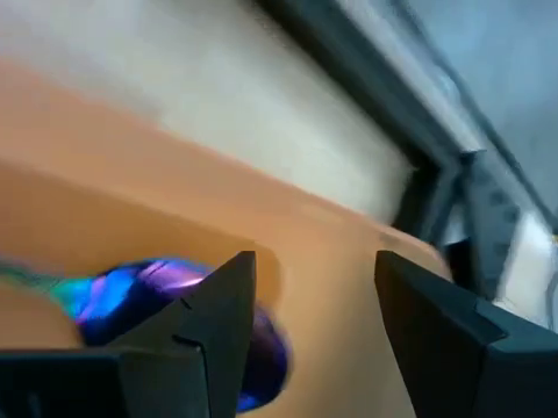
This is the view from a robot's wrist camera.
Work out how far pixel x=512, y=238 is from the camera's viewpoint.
About 22.6 cm.
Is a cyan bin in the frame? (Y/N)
N.
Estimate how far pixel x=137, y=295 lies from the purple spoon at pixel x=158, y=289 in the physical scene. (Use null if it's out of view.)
About 0.7 cm.
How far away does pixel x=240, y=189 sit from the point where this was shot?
About 14.5 cm.
